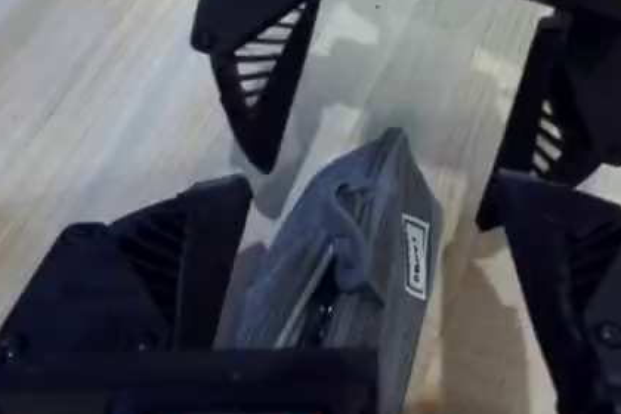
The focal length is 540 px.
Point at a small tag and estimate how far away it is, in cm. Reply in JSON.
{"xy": [414, 225], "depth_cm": 24.2}
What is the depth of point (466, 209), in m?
0.307
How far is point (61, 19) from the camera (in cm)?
32.6
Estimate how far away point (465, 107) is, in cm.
32.9
